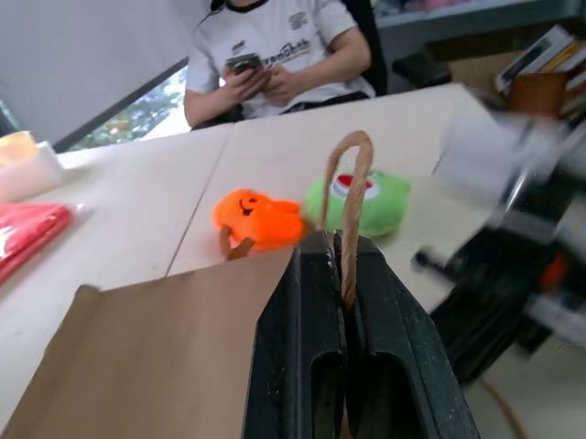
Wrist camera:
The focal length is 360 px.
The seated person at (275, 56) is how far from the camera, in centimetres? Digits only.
93.3
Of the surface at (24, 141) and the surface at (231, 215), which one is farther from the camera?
surface at (24, 141)
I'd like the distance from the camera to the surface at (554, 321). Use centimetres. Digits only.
15.2
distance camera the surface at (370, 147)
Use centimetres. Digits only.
7.2
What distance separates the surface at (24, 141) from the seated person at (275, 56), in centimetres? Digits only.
60.4
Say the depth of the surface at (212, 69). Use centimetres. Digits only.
107.2
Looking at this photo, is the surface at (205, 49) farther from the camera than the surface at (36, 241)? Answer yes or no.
yes
